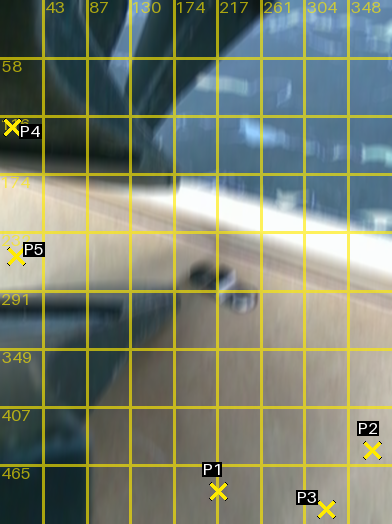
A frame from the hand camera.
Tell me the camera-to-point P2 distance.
0.108 meters.

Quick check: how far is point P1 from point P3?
0.021 meters.

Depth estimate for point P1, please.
0.109 meters.

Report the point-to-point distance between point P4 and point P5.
0.105 meters.

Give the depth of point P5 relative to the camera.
0.187 meters.

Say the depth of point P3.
0.101 meters.

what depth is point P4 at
0.088 meters.

